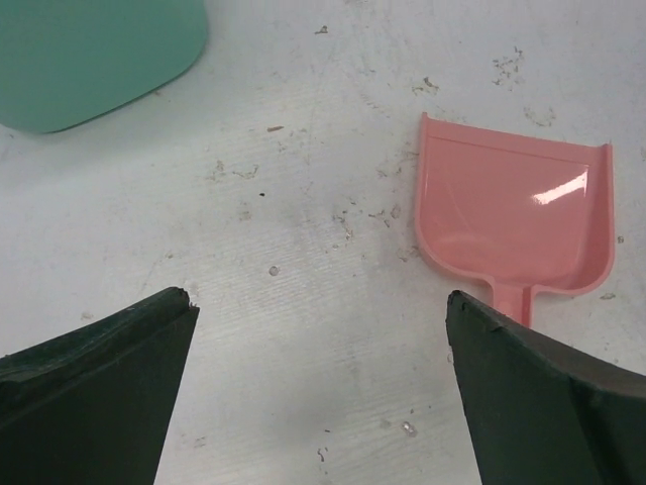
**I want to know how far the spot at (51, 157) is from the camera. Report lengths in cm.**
around 33.7 cm

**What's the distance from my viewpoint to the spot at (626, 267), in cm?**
around 31.7 cm

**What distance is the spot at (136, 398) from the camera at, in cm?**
around 10.8 cm

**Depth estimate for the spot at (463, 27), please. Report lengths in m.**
around 0.355 m

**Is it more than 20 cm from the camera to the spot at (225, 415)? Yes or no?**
yes

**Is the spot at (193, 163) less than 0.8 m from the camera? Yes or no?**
yes

